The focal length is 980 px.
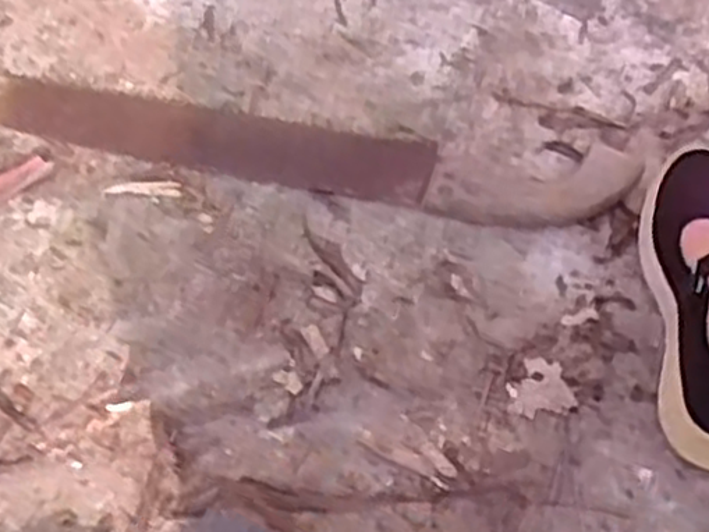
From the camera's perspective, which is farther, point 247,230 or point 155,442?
point 247,230

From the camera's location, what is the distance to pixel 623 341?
0.72m

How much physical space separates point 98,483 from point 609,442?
0.35 metres

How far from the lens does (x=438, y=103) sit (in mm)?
849

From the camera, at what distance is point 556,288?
751 mm

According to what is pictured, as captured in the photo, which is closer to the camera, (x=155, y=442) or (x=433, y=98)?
(x=155, y=442)

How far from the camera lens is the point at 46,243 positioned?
0.77m

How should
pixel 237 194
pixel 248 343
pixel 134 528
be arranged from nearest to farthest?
pixel 134 528
pixel 248 343
pixel 237 194

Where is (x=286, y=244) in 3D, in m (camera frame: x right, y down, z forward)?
(-0.054, -0.017, 0.773)

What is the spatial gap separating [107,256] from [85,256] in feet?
0.06

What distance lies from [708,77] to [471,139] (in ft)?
0.71

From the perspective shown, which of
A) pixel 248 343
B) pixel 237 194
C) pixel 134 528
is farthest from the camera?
pixel 237 194

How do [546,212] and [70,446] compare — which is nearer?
[70,446]

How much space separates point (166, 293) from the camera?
2.455ft

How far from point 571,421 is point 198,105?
1.334 ft

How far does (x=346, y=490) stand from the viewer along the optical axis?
0.67 meters

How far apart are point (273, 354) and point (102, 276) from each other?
15.2cm

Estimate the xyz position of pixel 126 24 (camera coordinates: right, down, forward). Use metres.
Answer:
(-0.211, -0.223, 0.902)

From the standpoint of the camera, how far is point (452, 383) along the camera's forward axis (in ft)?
2.31

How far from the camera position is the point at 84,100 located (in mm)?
846

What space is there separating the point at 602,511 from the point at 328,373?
0.687 ft

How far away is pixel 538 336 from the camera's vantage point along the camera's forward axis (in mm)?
727

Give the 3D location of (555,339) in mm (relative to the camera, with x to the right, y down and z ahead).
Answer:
(147, 54, 723)
